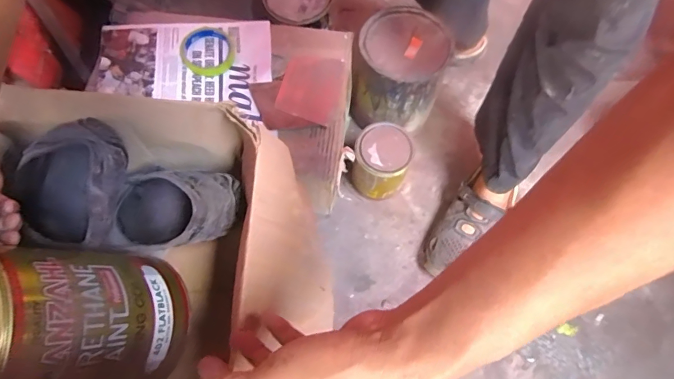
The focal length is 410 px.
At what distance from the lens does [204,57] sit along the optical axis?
0.711 metres

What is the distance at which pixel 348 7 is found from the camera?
1.092 m

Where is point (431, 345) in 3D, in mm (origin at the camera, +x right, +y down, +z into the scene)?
(46, 76, 200)

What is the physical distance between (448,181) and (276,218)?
0.494 meters

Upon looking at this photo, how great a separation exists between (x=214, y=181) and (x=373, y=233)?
1.307 feet

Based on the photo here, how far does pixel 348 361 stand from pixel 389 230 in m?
0.596

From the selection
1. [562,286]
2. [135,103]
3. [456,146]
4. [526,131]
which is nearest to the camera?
[562,286]

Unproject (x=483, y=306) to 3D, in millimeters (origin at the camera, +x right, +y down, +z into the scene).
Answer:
(70, 56, 195)

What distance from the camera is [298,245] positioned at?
0.464 metres

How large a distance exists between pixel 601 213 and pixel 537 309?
2.02 inches

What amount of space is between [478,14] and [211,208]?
0.675 meters

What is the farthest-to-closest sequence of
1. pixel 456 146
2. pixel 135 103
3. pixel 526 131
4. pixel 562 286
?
pixel 456 146
pixel 526 131
pixel 135 103
pixel 562 286

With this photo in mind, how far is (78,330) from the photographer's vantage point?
0.370 meters

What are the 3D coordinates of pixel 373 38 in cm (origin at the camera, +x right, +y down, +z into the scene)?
(6.3, -26.3, 71.5)

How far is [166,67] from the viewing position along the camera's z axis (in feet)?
2.281

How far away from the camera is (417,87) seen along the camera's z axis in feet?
2.284

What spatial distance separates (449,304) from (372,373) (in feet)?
0.168

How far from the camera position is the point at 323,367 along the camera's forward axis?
0.208m

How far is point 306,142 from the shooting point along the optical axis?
2.167 feet

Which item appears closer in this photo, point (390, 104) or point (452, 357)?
point (452, 357)

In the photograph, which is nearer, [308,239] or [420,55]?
[308,239]

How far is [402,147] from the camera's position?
2.305 ft

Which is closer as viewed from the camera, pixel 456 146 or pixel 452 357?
pixel 452 357
